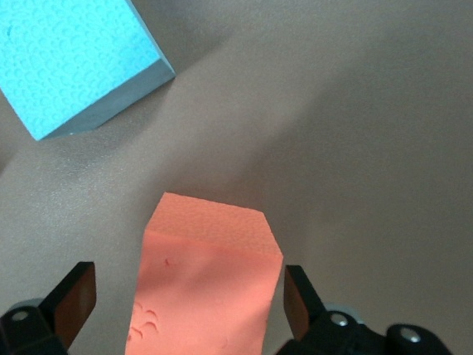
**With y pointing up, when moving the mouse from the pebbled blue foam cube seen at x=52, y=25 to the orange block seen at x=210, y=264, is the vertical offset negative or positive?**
Negative.

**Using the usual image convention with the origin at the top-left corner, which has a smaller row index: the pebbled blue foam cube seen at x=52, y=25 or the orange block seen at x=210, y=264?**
The pebbled blue foam cube.

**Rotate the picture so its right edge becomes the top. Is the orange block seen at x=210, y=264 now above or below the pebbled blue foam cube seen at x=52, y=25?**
Above.

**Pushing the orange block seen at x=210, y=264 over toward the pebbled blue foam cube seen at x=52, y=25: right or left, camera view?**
Left.

